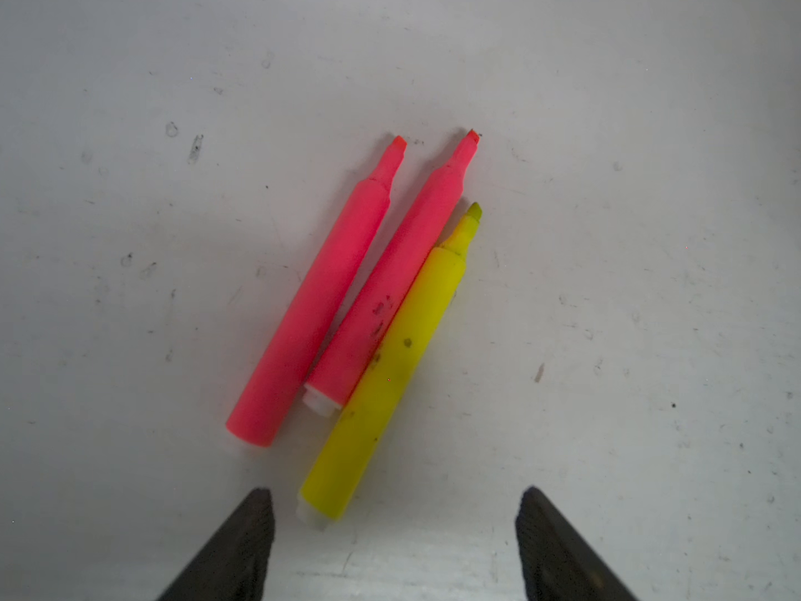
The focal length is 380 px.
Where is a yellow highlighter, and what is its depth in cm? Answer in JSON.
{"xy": [326, 492], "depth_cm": 11.7}
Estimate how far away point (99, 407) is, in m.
0.119
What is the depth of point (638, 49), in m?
0.203
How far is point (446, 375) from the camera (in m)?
0.146
